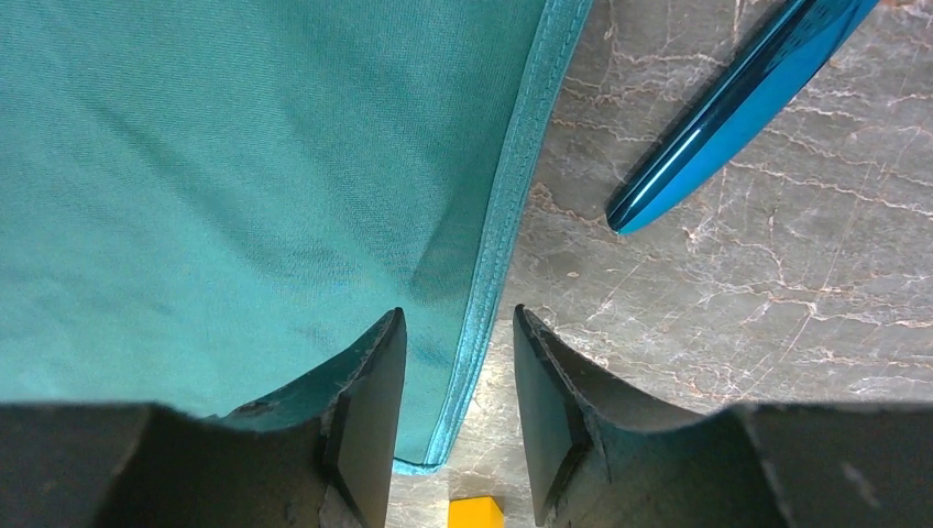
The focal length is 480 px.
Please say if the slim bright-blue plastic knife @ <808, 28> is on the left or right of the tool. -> From what I can see, right.
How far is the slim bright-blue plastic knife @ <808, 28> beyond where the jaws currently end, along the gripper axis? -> About 2.6 cm.
